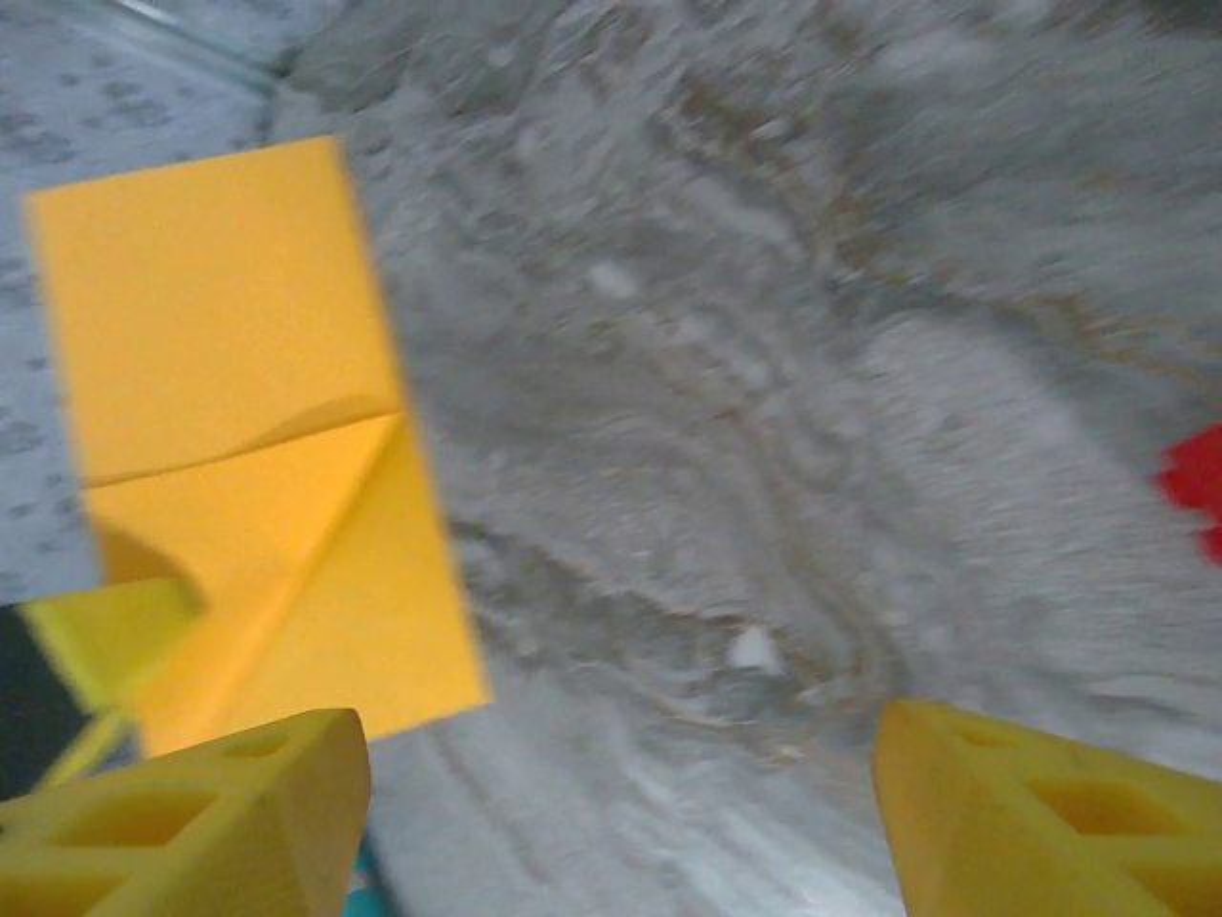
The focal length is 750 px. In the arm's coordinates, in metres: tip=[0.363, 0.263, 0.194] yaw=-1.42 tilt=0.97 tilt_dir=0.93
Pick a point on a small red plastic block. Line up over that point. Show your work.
Small red plastic block: pixel (1190, 482)
Spot straight below the gripper: (1060, 653)
Error right in the image ≈ 0.041 m
Error up in the image ≈ 0.041 m
Image right, in the arm's axes = (cos(yaw), sin(yaw)) = (cos(-1.42), sin(-1.42)) = (0.150, -0.989)
Image up, in the arm's axes = (-sin(yaw), cos(yaw)) = (0.989, 0.150)
Move = error right · image right + error up · image up = 0.041 · (0.150, -0.989) + 0.041 · (0.989, 0.150) = (0.047, -0.034) m
New position = tip + move = (0.363, 0.263) + (0.047, -0.034) = (0.410, 0.229) m
Distance to move = √(0.047² + (-0.034)²) = 0.058 m
Lined up already (within 0.02 m)? 0.058 ≥ 0.02, so no
